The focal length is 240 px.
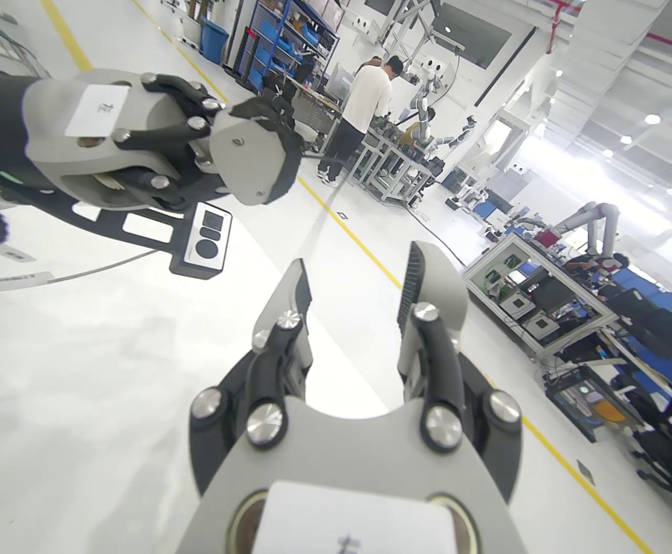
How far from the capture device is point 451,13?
15.337ft

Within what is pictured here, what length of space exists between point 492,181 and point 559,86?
193.3cm

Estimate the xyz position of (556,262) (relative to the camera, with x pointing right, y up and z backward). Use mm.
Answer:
(2282, -33, -2670)

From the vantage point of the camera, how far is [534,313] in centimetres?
267.4

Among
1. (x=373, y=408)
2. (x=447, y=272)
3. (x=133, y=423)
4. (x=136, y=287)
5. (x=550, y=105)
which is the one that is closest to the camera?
(x=447, y=272)

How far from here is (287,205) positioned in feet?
7.070

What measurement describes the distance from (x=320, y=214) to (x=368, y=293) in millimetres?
1016

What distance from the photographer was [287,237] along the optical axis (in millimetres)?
1815

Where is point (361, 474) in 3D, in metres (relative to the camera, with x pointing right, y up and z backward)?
(0.001, -0.044, -0.048)

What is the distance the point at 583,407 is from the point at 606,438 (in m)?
0.532

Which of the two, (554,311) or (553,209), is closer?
(554,311)

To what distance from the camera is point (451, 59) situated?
3.949m

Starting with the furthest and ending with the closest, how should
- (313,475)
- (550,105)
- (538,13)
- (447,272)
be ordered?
(550,105) > (538,13) > (447,272) > (313,475)

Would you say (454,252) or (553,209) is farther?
(553,209)

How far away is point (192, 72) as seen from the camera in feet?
10.339

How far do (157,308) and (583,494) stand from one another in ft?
8.864

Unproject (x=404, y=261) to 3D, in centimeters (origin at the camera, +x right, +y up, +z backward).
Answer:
(56.6, -2.8, -275.7)

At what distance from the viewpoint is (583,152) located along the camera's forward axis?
483.3cm

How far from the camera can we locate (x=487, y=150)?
5.476 m

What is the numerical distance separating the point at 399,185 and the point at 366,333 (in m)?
3.169

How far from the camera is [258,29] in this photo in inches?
146.90

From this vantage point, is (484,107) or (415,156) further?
(484,107)

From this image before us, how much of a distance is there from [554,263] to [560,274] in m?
0.130
